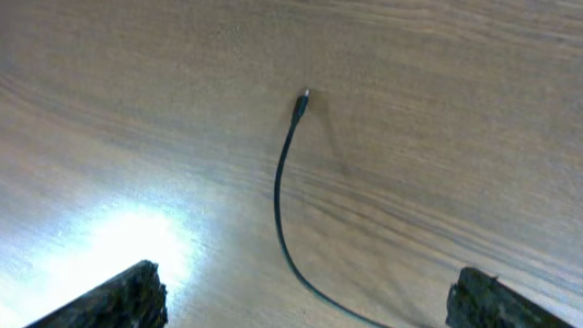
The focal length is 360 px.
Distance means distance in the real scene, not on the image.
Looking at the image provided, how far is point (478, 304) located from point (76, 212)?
1.439 feet

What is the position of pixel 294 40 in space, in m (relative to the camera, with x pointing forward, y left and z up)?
(0.308, -0.003, 0.108)

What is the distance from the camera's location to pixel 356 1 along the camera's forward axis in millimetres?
286

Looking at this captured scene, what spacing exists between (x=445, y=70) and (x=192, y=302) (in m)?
0.31

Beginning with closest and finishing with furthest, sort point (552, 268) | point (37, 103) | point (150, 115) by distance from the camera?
point (552, 268) < point (150, 115) < point (37, 103)

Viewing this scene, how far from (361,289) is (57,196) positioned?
0.36 metres

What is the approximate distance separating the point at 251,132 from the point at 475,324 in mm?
264

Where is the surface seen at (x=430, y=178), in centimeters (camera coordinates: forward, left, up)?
(26.7, -10.6, -1.1)

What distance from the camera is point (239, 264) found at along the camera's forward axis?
33.3 cm

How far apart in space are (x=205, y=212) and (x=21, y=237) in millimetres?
271

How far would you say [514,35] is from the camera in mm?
242

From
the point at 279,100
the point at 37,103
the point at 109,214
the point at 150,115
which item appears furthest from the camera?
the point at 37,103

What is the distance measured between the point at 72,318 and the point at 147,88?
0.34 meters

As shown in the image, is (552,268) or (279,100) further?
(279,100)

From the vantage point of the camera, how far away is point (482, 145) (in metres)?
0.25

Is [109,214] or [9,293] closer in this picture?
[109,214]

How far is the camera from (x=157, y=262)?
1.215 ft

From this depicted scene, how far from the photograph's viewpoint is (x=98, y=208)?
400mm

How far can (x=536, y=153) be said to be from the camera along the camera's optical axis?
23.9cm

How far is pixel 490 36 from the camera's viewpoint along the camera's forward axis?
0.815ft

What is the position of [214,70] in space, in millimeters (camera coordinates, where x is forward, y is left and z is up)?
(339, 73, 89)

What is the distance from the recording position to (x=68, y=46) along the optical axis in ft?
1.36

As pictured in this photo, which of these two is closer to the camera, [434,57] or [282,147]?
[434,57]
